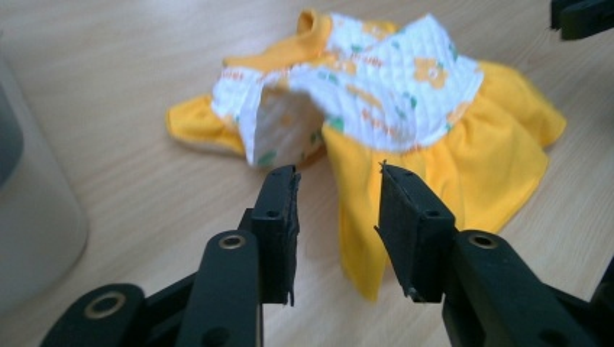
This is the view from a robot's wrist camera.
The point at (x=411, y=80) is 4 cm above the table.
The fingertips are 8 cm off the table.
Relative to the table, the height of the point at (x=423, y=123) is 3 cm.
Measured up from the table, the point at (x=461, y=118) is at 3 cm.
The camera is 18 cm above the table.
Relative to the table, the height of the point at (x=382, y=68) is 4 cm.
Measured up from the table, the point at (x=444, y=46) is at 4 cm.
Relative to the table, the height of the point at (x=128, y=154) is 0 cm.
